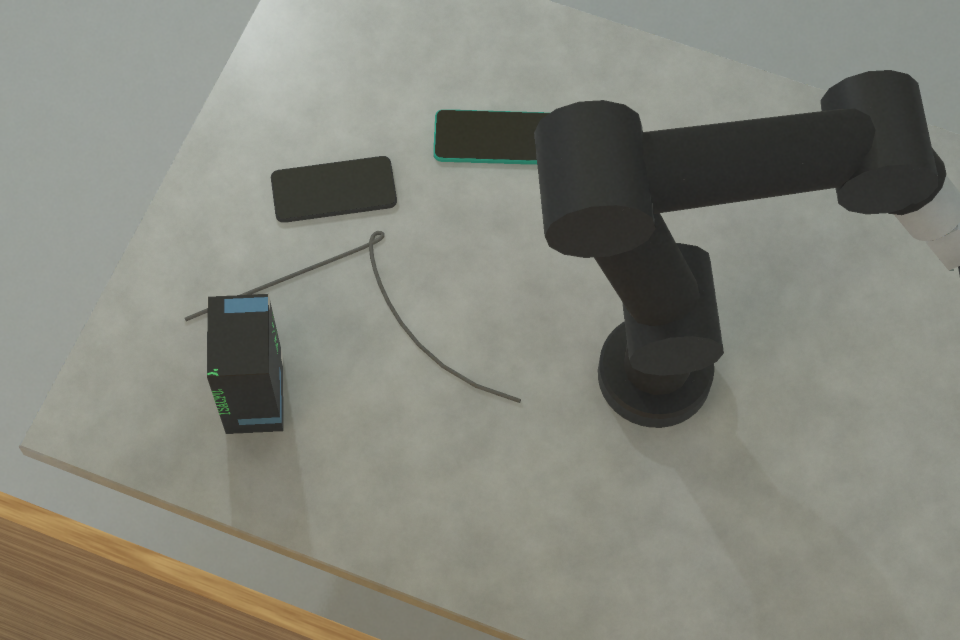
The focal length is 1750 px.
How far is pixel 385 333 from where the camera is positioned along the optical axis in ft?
6.655

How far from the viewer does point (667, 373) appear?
186.6cm

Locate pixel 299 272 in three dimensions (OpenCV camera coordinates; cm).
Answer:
(-21.2, -5.6, 205.6)

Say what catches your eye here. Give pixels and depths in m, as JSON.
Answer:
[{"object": "phone", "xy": [333, 189], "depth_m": 2.100}]

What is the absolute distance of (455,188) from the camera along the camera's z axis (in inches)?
83.11

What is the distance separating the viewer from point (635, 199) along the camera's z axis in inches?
60.32

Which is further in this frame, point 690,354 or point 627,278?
point 690,354

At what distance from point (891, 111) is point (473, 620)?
68.9 centimetres

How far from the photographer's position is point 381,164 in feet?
6.939

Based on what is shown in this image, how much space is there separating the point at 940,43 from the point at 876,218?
1.052m

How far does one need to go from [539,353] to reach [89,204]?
3.750 ft

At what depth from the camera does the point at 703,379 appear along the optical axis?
77.51 inches

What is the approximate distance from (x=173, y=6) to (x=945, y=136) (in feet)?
4.800

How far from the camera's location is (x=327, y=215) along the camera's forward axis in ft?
6.851

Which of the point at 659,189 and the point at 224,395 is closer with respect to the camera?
the point at 659,189

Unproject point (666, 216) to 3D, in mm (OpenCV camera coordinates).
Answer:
(223, -124, 2097)

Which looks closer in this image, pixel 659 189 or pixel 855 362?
pixel 659 189

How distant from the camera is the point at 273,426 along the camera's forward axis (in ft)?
6.432
